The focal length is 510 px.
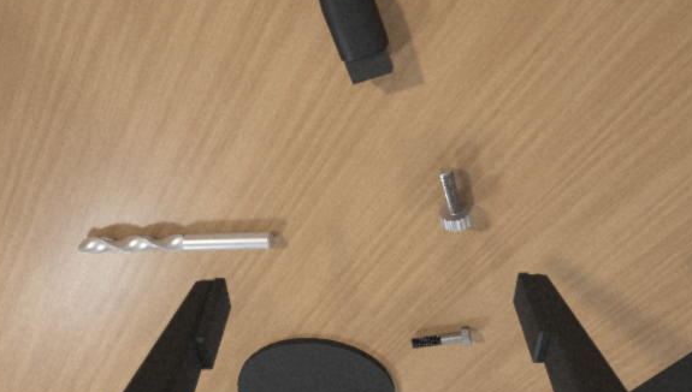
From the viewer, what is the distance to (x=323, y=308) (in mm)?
279

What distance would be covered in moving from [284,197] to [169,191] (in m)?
0.05

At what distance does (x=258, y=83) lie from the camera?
20.7 cm

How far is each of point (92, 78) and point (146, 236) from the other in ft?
0.27

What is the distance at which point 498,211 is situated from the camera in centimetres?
23.2

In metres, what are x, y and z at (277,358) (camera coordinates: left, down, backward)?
(0.039, 0.093, -0.300)

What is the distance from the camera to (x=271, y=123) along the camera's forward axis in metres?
0.22

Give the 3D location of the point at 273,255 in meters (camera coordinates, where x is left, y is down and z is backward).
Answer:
(0.035, 0.029, -0.260)

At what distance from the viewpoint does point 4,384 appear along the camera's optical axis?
34.4cm

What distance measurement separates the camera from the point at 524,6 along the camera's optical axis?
179mm

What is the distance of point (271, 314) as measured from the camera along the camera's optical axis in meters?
0.28

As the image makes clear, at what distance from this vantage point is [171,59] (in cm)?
20.5

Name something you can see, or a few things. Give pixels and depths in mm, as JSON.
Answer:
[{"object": "coaster", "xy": [317, 388], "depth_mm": 314}, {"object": "bolt", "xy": [454, 208], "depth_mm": 221}, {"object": "plug", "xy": [356, 28], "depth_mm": 174}]
